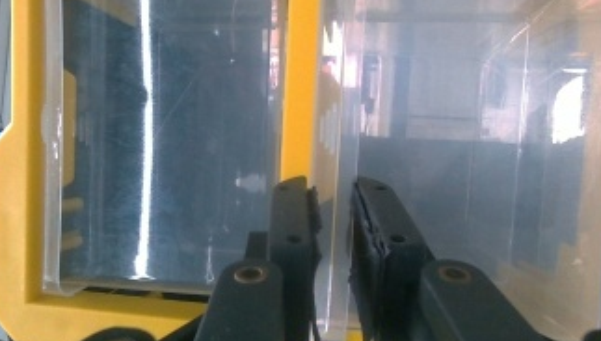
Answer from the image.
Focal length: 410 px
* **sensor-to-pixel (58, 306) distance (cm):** 13
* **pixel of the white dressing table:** can't see any white dressing table
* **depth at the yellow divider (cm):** 11
